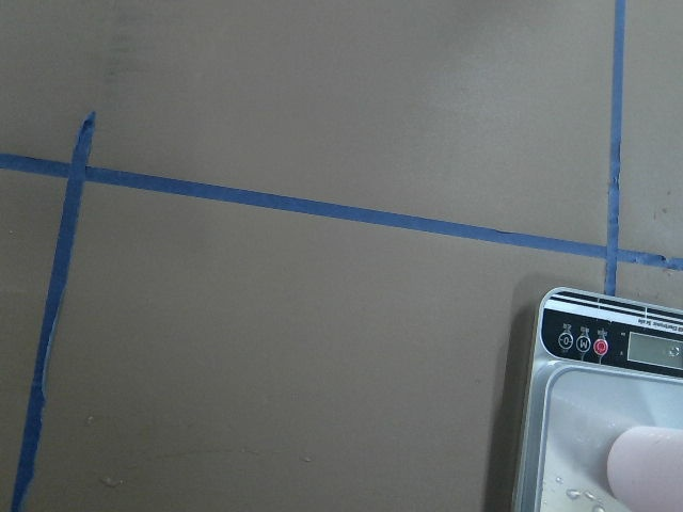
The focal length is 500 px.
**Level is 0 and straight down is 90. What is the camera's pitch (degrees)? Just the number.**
77

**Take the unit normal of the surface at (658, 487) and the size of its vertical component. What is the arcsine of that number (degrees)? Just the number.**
3

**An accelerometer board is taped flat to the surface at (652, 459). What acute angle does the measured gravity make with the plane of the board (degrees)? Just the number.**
4

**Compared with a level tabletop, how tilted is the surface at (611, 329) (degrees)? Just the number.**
1

